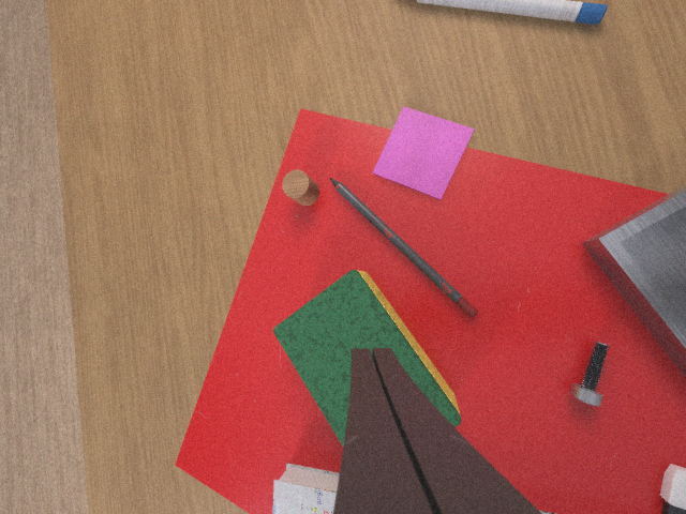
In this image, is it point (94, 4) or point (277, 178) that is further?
point (94, 4)

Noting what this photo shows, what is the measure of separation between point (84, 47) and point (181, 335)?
0.32 metres

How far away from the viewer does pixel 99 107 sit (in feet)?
1.04

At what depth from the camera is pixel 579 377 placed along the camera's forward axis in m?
0.20

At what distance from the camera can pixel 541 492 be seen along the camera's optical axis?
0.20m

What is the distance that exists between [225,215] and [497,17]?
25.4 centimetres

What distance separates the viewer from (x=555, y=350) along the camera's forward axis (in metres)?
0.20

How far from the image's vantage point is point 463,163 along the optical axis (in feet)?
0.73

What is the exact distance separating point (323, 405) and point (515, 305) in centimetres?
13.9

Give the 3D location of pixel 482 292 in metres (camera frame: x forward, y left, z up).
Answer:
(0.213, -0.094, -0.024)

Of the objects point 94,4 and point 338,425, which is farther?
point 94,4

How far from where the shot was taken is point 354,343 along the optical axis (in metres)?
0.19

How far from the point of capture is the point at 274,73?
0.27 m

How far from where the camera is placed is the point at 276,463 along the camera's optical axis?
241mm

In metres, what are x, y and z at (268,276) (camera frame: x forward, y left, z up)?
(0.254, 0.060, -0.016)

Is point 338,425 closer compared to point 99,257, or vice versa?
point 338,425

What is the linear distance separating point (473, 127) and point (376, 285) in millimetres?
131
